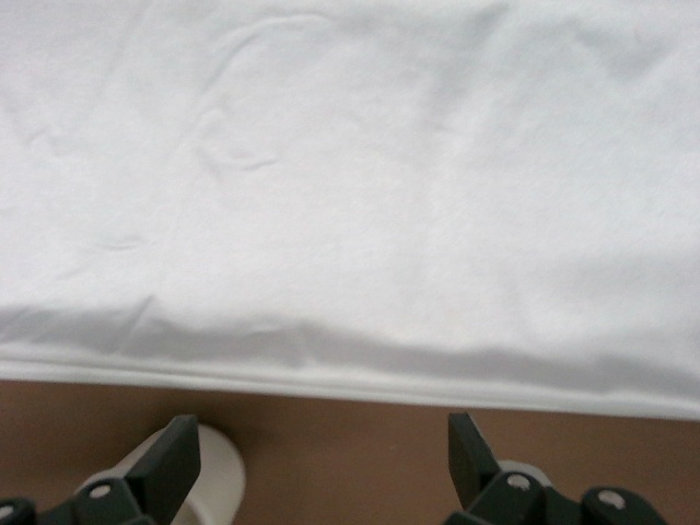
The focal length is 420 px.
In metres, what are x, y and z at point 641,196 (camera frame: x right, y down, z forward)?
(0.218, -0.051, 0.316)

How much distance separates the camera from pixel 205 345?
315 millimetres

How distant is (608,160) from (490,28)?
134mm

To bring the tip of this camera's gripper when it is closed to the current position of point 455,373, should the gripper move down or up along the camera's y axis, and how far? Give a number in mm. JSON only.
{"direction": "down", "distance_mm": 22}

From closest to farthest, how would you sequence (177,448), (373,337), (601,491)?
(601,491)
(177,448)
(373,337)

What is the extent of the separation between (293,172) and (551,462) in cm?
29.7

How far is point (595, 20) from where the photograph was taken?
31.6cm

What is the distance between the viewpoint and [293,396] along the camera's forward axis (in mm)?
326

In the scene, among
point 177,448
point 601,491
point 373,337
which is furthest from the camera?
point 373,337

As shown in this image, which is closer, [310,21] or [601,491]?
[601,491]

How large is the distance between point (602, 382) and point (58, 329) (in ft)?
1.35

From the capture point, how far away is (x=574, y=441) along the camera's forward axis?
0.32m

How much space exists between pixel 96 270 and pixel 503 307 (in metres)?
0.31

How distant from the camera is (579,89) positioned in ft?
1.04

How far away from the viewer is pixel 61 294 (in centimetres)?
32.2

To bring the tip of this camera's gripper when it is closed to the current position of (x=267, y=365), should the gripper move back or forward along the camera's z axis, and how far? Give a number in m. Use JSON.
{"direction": "forward", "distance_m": 0.150}

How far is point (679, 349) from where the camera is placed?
0.31 m

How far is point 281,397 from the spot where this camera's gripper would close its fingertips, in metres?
0.17

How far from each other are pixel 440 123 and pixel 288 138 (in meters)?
0.12

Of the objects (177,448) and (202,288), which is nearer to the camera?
(177,448)

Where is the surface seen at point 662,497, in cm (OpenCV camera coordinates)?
(23.5, 17.7, 31.9)

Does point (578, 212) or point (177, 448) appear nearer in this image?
point (177, 448)

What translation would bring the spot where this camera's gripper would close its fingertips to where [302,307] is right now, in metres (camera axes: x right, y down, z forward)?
(-0.027, -0.027, 0.153)

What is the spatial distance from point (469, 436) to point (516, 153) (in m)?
0.25

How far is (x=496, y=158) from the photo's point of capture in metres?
0.32

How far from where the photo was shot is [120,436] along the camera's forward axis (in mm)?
329

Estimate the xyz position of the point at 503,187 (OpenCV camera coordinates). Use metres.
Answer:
(0.114, -0.058, 0.319)
